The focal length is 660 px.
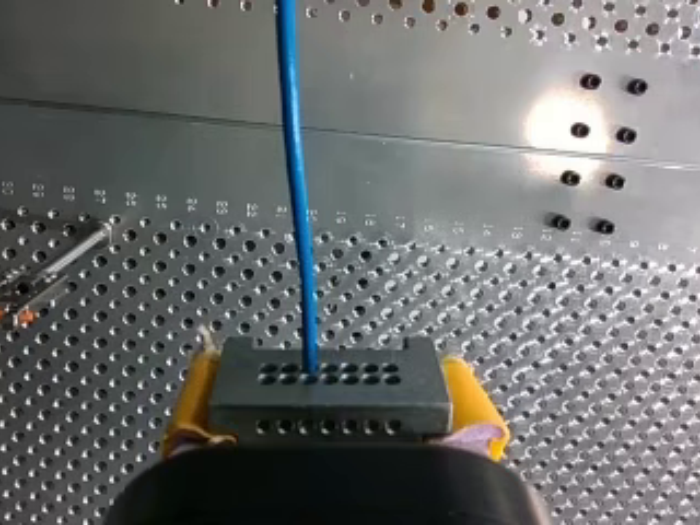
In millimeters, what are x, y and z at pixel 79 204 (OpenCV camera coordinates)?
(-179, -38, 430)

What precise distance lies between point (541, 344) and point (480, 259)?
8.0 cm

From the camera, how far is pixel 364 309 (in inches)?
18.29

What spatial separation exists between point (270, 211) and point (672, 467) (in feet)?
1.182

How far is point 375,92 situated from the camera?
0.421 m

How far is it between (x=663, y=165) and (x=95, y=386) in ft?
1.372

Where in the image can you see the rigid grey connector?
[331, 383]

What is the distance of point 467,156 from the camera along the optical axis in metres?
0.436

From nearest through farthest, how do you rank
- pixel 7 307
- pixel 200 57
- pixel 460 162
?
pixel 7 307, pixel 200 57, pixel 460 162

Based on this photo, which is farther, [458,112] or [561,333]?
[561,333]

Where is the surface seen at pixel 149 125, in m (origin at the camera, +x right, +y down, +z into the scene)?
(-0.128, -0.087, 0.419)

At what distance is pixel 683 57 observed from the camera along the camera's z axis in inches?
16.79

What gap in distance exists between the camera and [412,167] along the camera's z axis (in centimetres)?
43.6

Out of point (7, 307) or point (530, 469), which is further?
point (530, 469)

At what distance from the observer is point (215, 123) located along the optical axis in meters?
0.423

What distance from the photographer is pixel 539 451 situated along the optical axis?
19.69 inches

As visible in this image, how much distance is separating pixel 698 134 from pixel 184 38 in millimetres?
333

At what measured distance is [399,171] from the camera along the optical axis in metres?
0.436
